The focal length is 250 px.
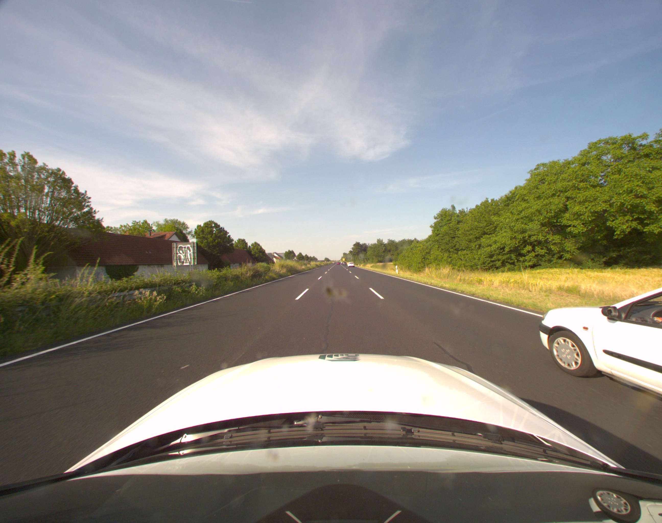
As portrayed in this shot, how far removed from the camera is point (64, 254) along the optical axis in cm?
2425

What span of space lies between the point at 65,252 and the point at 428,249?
43.1m

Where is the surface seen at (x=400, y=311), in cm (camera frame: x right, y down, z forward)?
(194, 152, 738)

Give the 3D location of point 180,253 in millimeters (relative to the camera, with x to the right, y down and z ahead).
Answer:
(-19490, -826, 31113)

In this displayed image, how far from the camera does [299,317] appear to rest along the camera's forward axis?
22.6 ft

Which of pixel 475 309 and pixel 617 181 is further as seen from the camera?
pixel 617 181

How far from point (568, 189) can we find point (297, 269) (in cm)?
3124

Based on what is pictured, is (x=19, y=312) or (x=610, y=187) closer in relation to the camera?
(x=19, y=312)

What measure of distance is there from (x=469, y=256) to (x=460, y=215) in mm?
15468

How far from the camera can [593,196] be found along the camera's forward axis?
17566 mm

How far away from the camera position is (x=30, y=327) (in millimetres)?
5206

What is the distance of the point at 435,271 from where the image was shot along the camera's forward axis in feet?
82.6

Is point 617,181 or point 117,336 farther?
point 617,181

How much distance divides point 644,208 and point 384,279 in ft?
56.4

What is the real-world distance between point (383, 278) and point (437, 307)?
13472 mm

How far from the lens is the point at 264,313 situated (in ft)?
24.3

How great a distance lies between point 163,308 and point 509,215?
3089cm

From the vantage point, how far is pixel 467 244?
32.6 meters

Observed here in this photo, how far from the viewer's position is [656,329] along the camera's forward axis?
2390 millimetres

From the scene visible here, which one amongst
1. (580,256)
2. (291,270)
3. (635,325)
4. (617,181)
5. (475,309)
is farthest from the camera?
(291,270)

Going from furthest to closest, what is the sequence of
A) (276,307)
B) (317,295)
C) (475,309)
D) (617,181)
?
(617,181), (317,295), (276,307), (475,309)

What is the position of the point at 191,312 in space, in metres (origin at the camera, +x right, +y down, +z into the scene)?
(-4.54, 1.63, 7.81)

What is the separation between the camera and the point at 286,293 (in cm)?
1237
